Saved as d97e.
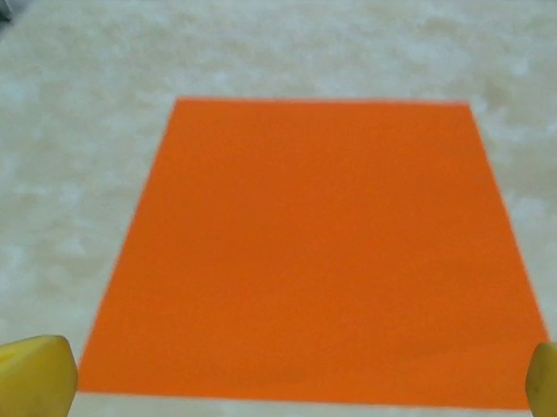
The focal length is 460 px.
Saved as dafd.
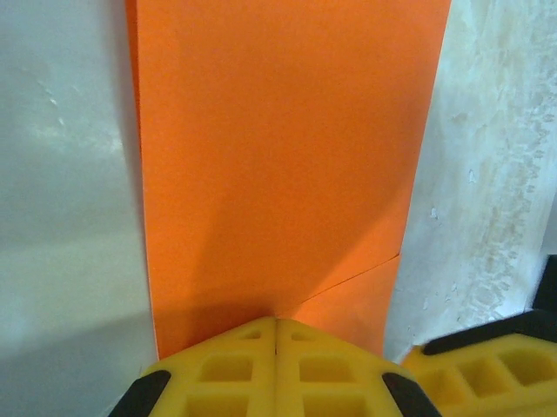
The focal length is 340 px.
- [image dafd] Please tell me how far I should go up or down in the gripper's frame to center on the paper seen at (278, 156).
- Up: 4.8 cm.
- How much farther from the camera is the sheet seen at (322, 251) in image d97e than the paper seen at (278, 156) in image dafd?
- 14.4 cm.
